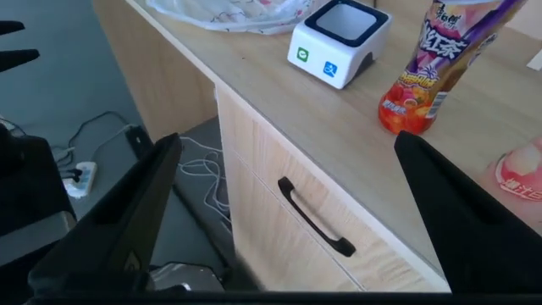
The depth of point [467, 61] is 246 mm.
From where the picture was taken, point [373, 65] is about 417 mm away.
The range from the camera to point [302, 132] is 344 mm.
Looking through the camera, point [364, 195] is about 295 mm away.
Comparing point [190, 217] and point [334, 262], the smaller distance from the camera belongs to point [334, 262].
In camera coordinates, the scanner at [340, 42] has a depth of 343 mm.
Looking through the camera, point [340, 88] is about 362 mm away.
